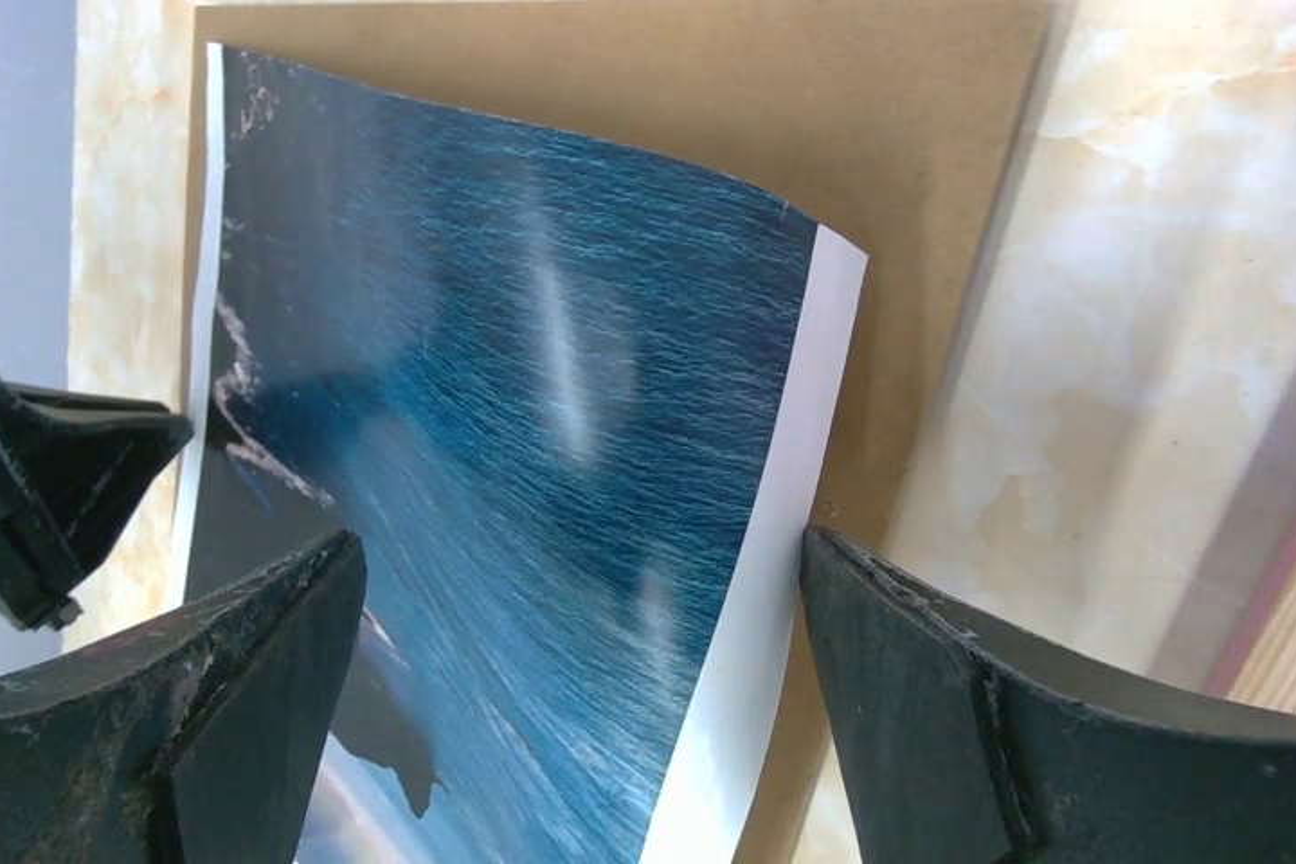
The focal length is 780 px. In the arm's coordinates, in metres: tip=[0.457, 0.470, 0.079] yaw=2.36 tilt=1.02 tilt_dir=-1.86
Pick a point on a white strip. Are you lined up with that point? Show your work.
White strip: at (731, 711)
Going straight down, the gripper lands at: (664, 528)
Error right in the picture: about 0.014 m
Error up in the picture: about -0.040 m
Picture right, in the arm's axes = (cos(yaw), sin(yaw)) = (cos(2.36), sin(2.36)) = (-0.710, 0.704)
Picture up, in the arm's axes = (-sin(yaw), cos(yaw)) = (-0.704, -0.710)
Move = error right * picture right + error up * picture up = 0.014 * (-0.710, 0.704) + (-0.040) * (-0.704, -0.710) = (0.018, 0.038) m
Target = tip + move = (0.457, 0.470) + (0.018, 0.038) = (0.475, 0.508) m
Length of the move = sqrt(0.018^2 + 0.038^2) = 0.042 m
Lined up (within 0.02 m)? 0.042 >= 0.02, so no
